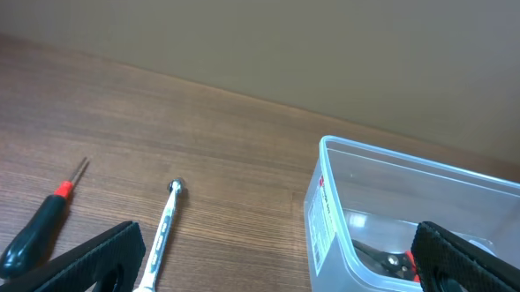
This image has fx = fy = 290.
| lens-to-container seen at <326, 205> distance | 262 mm. |
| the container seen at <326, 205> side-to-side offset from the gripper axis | Right by 42 mm. |
